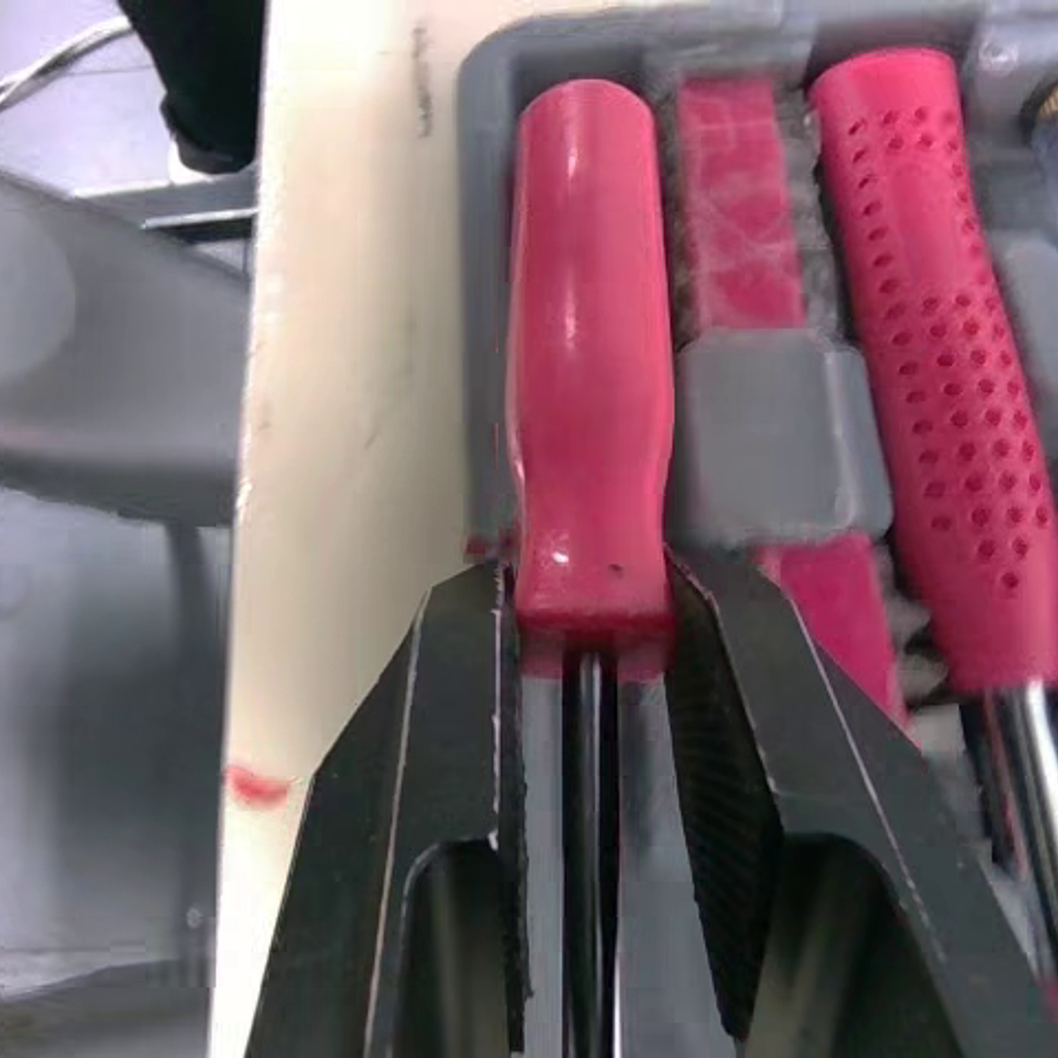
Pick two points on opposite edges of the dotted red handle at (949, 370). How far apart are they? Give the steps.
Real size ~ 1.9 cm
Opposite edges: (874, 385), (1016, 357)
Size in pixels = sqrt((1016 - 874)**2 + (385 - 357)**2) = 145 px
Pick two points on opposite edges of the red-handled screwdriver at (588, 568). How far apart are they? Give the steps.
Real size ~ 1.6 cm
Opposite edges: (519, 568), (664, 568)
Size in pixels = 664 - 519 = 145 px
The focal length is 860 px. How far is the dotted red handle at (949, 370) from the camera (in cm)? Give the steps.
Depth = focal length * real size / size in pixels = 860 * 1.9 / 145 = 11.3 cm
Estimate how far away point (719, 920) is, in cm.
7.0
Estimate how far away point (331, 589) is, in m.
0.135
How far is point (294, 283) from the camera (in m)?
0.149
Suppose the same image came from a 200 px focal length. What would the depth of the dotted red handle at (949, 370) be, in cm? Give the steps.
Depth = focal length * real size / size in pixels = 200 * 1.9 / 145 = 2.6 cm
